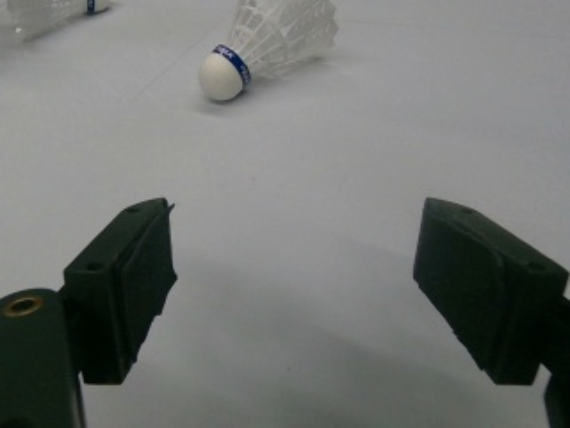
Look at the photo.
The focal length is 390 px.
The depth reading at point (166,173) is 18.1 centimeters.
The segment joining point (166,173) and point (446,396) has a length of 14.2 centimeters.
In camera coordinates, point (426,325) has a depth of 12.6 centimeters.
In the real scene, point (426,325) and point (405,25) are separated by 22.3 centimeters, point to point.
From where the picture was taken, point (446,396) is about 11.2 centimeters away.
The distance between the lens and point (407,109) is 20.4 centimeters.
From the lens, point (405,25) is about 27.1 centimeters away.
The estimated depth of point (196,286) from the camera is 13.9 centimeters.
